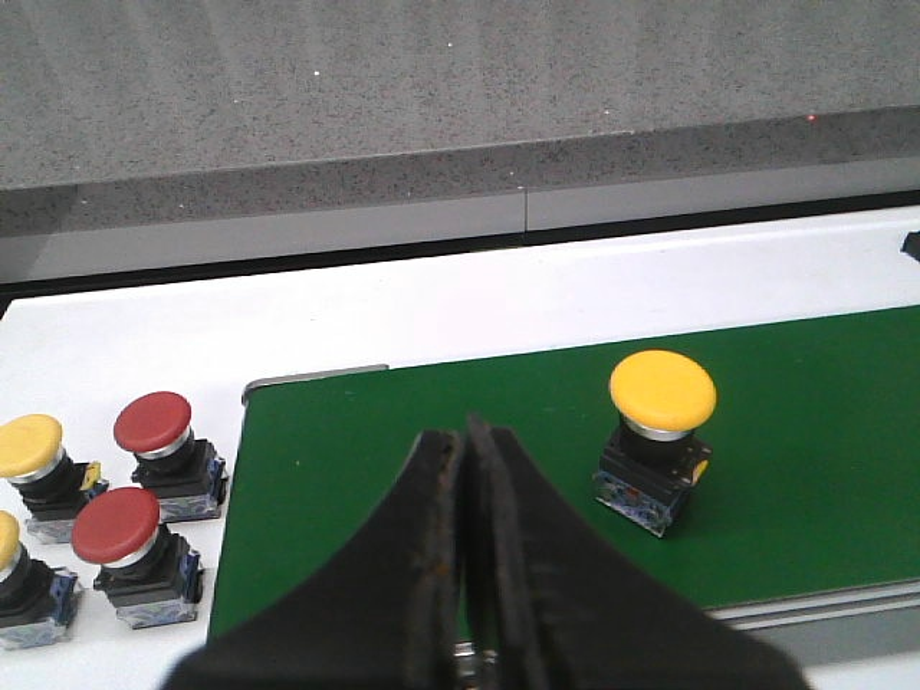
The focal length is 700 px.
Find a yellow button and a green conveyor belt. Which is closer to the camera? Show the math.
Yellow button: at (659, 387), depth ≈ 26.9 cm
Green conveyor belt: at (802, 506), depth ≈ 30.4 cm
Comparison: 26.9 < 30.4
Answer: yellow button
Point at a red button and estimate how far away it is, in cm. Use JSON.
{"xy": [154, 420], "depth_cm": 35.9}
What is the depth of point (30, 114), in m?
0.583
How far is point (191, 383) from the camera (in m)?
0.479
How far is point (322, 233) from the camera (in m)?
0.552
